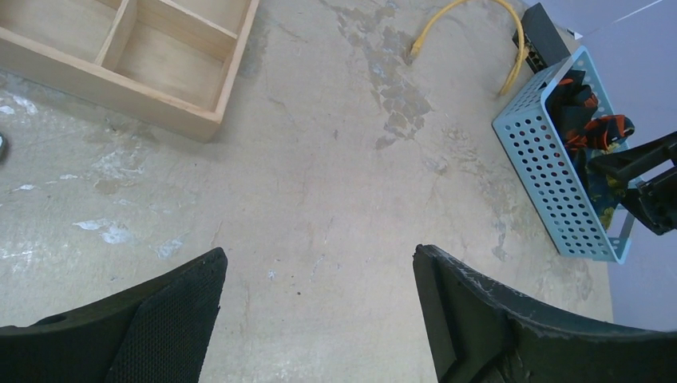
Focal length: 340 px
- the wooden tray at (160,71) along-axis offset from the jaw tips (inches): 7.1
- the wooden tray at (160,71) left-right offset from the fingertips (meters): left: 0.142
